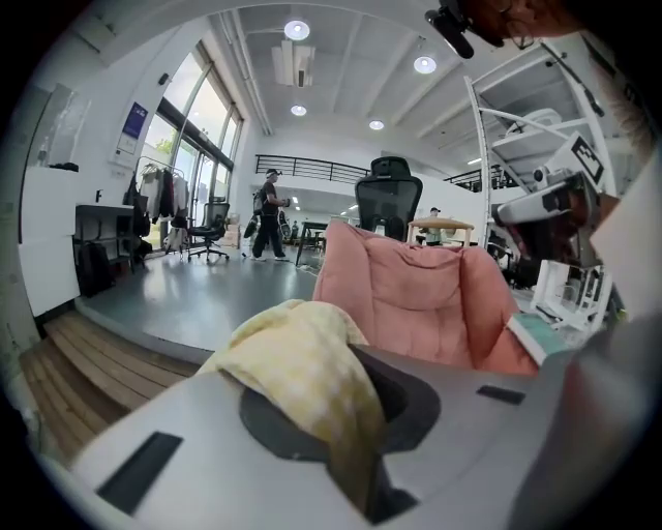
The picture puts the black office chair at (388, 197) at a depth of one hundred six centimetres.
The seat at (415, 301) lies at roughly forty-four centimetres from the camera.
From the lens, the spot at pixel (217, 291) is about one hundred seventeen centimetres away.
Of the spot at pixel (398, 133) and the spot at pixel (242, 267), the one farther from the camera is the spot at pixel (398, 133).
